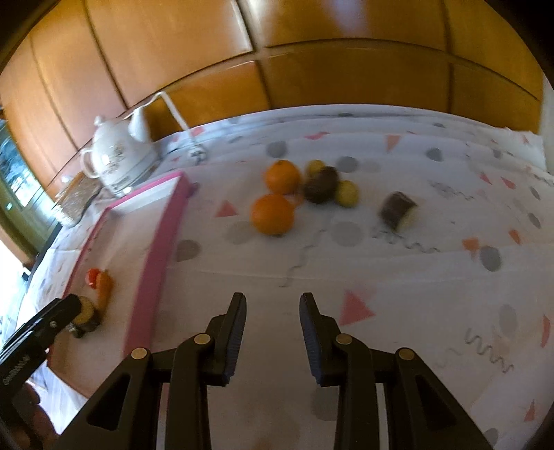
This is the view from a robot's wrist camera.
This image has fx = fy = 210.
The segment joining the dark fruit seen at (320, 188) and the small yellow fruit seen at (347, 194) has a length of 2.7 centimeters.
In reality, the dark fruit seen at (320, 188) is 2.8 centimeters wide.
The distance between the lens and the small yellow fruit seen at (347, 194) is 19.4 centimeters.
